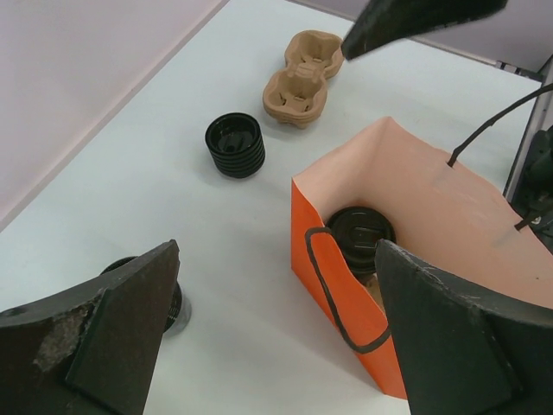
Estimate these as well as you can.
If the wrist rolled 180 degrees so the camera is upside down, would the lidless black cup at (233, 136) show up to the left or right of the black round lid at (358, 226)?
A: right
B: left
A

If every pixel's x is replaced by the image width minus x, which side of the black round lid at (358, 226) does the lidless black cup at (233, 136) land on, left or right?
A: left
B: right
B

